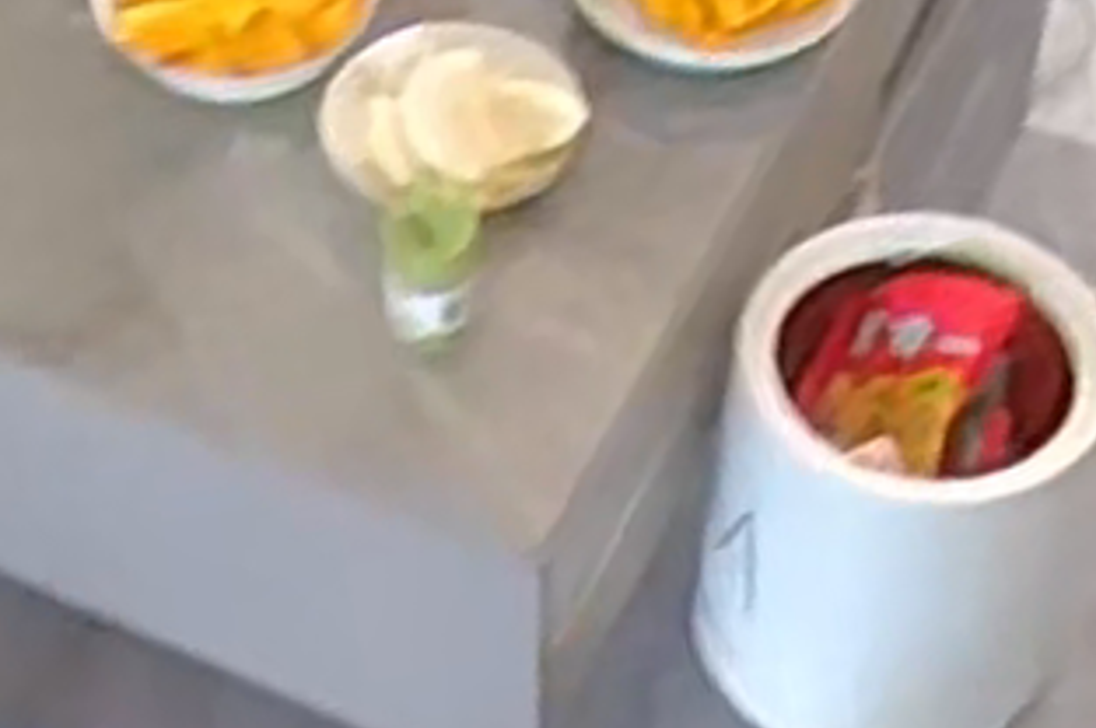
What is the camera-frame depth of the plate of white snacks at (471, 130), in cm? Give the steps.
Opposite edges: (318, 116), (591, 116)
Actual size parallel to the image plane: about 16.0 cm
Size in pixels = 591 - 318 = 273 px
Focal length: about 2260 px
Distance from the camera = focal length * actual size / size in pixels = 2260 * 16.0 / 273 = 132.5 cm
